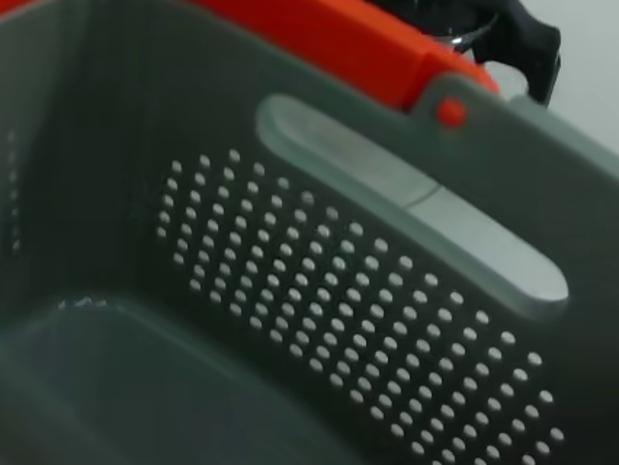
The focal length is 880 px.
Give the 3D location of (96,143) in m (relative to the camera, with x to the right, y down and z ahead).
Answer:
(-0.078, -0.033, 0.321)

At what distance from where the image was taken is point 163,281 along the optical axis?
37.7 cm

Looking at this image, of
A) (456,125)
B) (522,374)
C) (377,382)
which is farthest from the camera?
(377,382)

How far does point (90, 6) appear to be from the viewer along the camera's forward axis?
27.5cm

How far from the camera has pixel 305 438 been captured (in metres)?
0.378

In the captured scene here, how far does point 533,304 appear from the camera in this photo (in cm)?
28.7

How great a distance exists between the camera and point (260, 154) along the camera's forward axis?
12.11 inches

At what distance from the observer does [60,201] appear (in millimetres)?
340

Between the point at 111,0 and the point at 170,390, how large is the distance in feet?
0.567

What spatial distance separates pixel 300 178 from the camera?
1.006 feet

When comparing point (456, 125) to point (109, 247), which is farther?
point (109, 247)

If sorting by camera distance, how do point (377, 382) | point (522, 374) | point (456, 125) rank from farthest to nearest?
1. point (377, 382)
2. point (522, 374)
3. point (456, 125)

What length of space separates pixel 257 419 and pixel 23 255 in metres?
0.119

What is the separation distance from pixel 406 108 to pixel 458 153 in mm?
21

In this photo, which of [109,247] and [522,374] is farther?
[109,247]

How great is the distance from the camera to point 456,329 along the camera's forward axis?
0.307 metres

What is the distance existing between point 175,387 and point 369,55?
0.181 metres

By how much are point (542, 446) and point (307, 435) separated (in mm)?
104

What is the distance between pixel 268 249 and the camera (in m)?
0.336

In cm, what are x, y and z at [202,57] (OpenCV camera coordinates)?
(-3.5, -5.8, 28.9)

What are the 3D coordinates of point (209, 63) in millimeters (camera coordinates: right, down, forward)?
(-33, -56, 289)

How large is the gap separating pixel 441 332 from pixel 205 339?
11.9 centimetres

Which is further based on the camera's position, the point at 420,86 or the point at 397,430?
the point at 397,430
